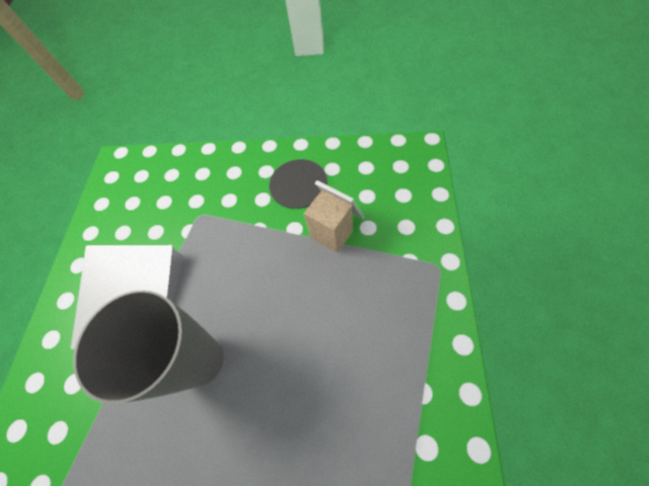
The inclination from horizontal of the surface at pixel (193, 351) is 84 degrees.
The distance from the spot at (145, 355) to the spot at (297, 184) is 0.296m.
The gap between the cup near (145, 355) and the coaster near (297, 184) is 0.202m.
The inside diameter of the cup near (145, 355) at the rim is 0.087m.
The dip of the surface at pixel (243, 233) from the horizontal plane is 0 degrees.
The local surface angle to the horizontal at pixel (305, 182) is 0 degrees.
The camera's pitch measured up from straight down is 26 degrees.
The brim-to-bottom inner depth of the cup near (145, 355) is 0.140m.
